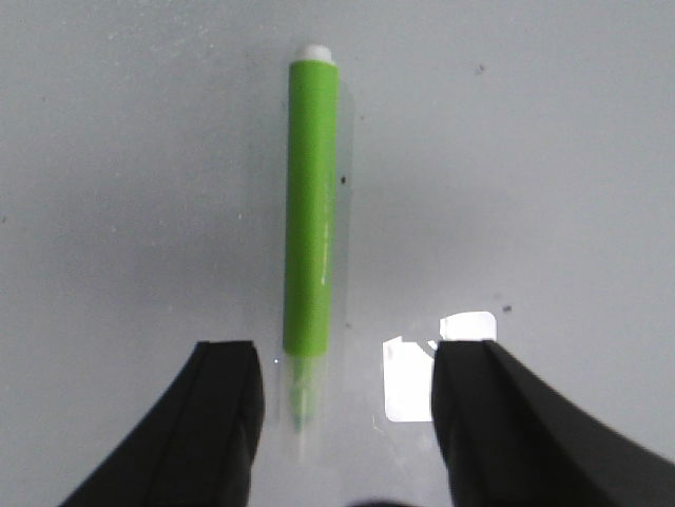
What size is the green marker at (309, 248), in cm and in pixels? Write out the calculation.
Real size ≈ 13.4 cm
Edges: (305, 421), (314, 46)
Size in the image = √((314 - 305)² + (421 - 46)²) = 375 px
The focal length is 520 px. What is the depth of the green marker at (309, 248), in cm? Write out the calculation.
Distance = focal length · real size / size in the image = 520 · 13.4 / 375 = 18.6 cm
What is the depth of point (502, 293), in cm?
18.8
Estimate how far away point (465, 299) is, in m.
0.188
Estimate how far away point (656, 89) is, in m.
0.182
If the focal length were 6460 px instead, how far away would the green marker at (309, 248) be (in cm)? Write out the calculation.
Distance = focal length · real size / size in the image = 6460 · 13.4 / 375 = 230.8 cm
